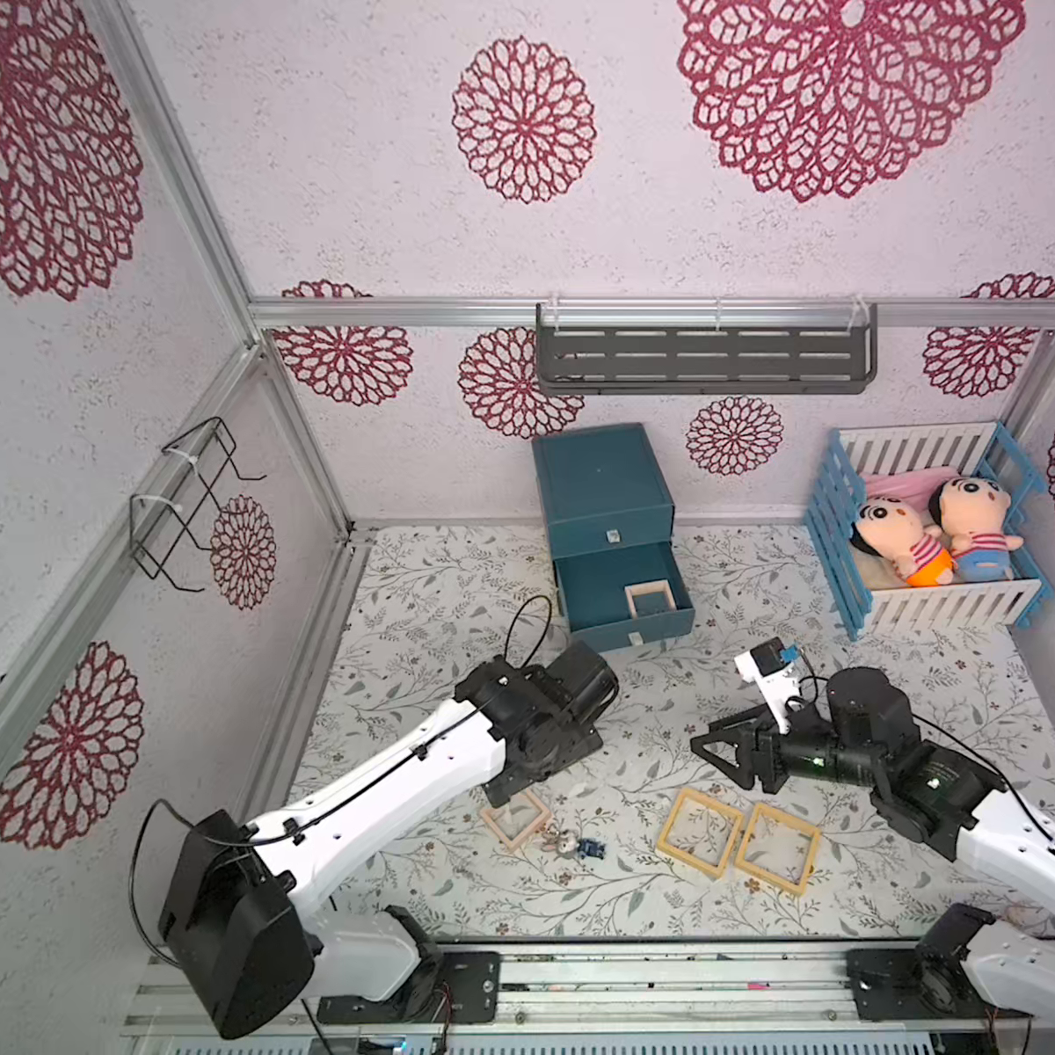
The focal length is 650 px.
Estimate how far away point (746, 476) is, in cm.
122.8
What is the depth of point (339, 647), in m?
1.07
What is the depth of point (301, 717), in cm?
100.5
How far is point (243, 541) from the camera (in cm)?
97.8
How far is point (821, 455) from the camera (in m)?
1.14
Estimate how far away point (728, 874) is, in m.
0.84
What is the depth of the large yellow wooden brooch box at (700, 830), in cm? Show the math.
Edge pixels: (686, 861), (714, 800)
Real size ≈ 8.9 cm
Apparent size = √((714 − 686)² + (861 − 800)²) = 67 px
Depth = focal length × real size / apparent size = 650 × 8.9 / 67 = 86.3 cm
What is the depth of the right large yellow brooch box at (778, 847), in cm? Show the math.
Edge pixels: (765, 878), (792, 816)
Real size ≈ 8.7 cm
Apparent size = √((792 − 765)² + (878 − 816)²) = 68 px
Depth = focal length × real size / apparent size = 650 × 8.7 / 68 = 83.2 cm
